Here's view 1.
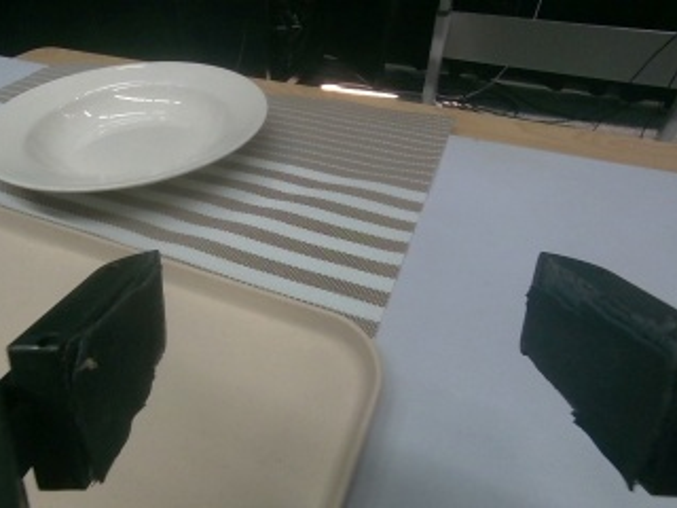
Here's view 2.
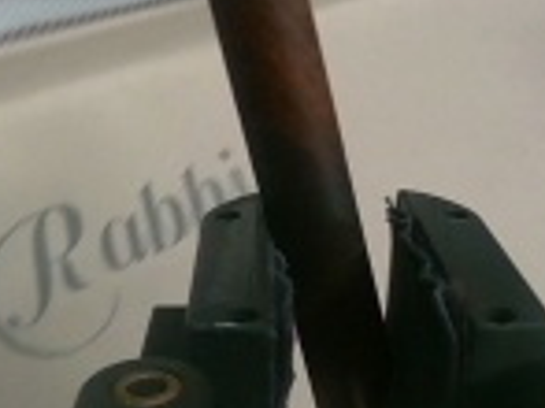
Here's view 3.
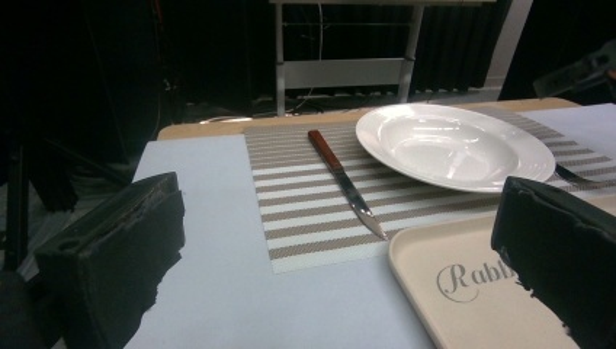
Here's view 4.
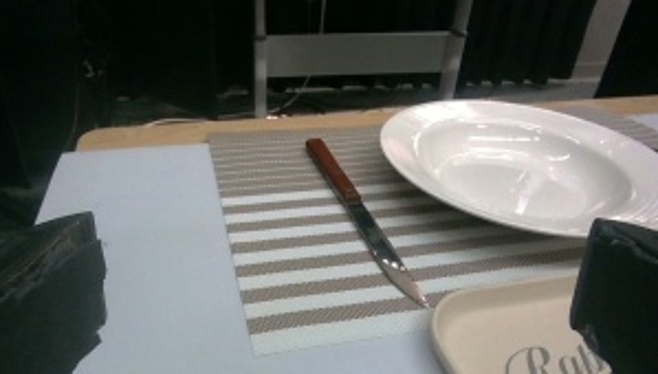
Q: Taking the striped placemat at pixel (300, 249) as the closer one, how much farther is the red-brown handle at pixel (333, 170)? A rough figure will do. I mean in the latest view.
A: It's 7 cm farther away.
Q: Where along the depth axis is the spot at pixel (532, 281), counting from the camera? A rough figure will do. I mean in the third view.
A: Around 8 cm.
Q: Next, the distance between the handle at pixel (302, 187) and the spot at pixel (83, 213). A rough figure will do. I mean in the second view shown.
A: Estimated: 10 cm.
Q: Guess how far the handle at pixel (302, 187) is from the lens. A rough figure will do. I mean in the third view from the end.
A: About 9 cm from the camera.
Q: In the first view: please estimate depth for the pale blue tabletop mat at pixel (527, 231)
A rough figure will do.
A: Around 30 cm.
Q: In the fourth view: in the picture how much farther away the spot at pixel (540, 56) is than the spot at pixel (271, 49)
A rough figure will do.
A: It's 87 cm deeper.
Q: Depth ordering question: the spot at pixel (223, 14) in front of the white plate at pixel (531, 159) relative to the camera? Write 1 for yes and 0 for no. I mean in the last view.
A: 0
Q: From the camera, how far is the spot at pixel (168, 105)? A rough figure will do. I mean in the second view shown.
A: I'd estimate 21 cm.
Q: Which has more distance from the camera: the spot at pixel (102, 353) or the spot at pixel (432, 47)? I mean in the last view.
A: The spot at pixel (432, 47).
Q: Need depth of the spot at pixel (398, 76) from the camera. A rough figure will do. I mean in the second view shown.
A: The camera is 26 cm from the spot at pixel (398, 76).
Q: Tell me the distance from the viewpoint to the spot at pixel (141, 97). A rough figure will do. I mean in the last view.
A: The spot at pixel (141, 97) sits about 189 cm away.
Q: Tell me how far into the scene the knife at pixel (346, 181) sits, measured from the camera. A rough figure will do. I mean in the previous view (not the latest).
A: 34 cm.
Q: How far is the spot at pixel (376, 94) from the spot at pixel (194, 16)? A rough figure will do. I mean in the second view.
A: ~6 cm
